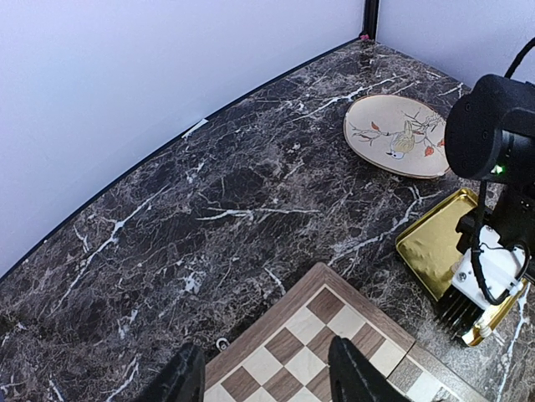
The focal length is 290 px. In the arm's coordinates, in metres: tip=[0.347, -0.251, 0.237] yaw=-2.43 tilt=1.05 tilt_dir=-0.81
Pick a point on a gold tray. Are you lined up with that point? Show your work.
Gold tray: at (426, 246)
Where the gripper would land if it went straight down: (285, 372)
Offset right in the picture ≈ 0.192 m
Offset up in the picture ≈ 0.134 m
Picture right, in the arm's axes = (cos(yaw), sin(yaw)) = (cos(-2.43), sin(-2.43)) = (-0.757, -0.653)
Picture up, in the arm's axes = (-sin(yaw), cos(yaw)) = (0.653, -0.757)
Move = offset right * picture right + offset up * picture up = 0.192 * (-0.757, -0.653) + 0.134 * (0.653, -0.757) = (-0.058, -0.227) m
New position = tip + move = (0.347, -0.251) + (-0.058, -0.227) = (0.289, -0.478) m
Length of the move = sqrt((-0.058)^2 + (-0.227)^2) = 0.234 m
Lined up (within 0.02 m)? 0.234 >= 0.02, so no
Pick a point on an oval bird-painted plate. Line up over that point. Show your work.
Oval bird-painted plate: at (390, 130)
Where the gripper would land if it went straight down: (285, 372)
Offset right in the picture ≈ 0.197 m
Offset up in the picture ≈ 0.344 m
Picture right, in the arm's axes = (cos(yaw), sin(yaw)) = (cos(-2.43), sin(-2.43)) = (-0.757, -0.653)
Picture up, in the arm's axes = (-sin(yaw), cos(yaw)) = (0.653, -0.757)
Move = offset right * picture right + offset up * picture up = 0.197 * (-0.757, -0.653) + 0.344 * (0.653, -0.757) = (0.076, -0.389) m
New position = tip + move = (0.347, -0.251) + (0.076, -0.389) = (0.423, -0.640) m
Length of the move = sqrt(0.076^2 + (-0.389)^2) = 0.396 m
Lined up already (within 0.02 m)? 0.396 >= 0.02, so no
